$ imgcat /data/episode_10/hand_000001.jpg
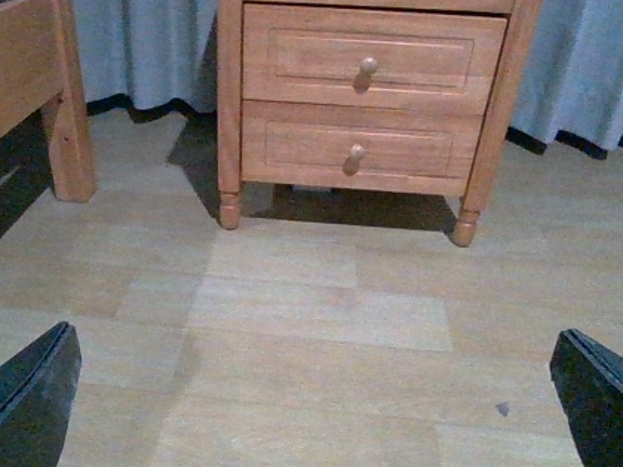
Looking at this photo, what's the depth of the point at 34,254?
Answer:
92.8 centimetres
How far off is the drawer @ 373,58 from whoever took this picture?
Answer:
86.9 centimetres
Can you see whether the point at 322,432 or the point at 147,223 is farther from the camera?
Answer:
the point at 147,223
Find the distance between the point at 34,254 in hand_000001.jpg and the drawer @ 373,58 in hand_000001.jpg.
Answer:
61.4 centimetres
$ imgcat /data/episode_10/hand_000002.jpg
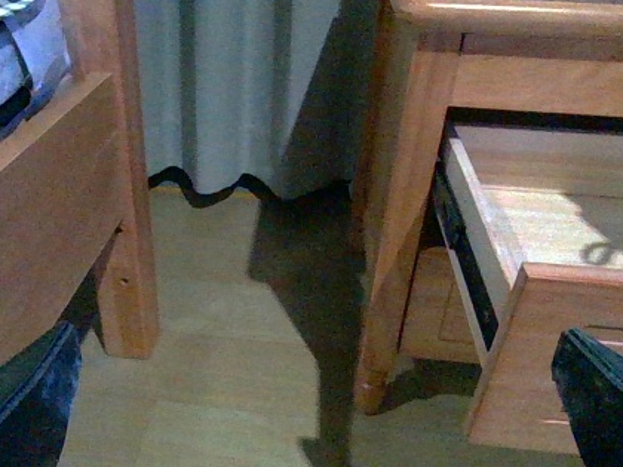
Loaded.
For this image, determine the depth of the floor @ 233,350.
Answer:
79.6 centimetres
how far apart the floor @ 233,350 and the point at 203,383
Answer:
7.0 centimetres
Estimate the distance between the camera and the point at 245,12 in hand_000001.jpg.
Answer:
83.6 centimetres
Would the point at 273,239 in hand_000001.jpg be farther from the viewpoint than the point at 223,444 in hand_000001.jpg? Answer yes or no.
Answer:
yes
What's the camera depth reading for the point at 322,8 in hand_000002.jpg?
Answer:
91.0 centimetres
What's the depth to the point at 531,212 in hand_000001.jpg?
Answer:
118.0 centimetres
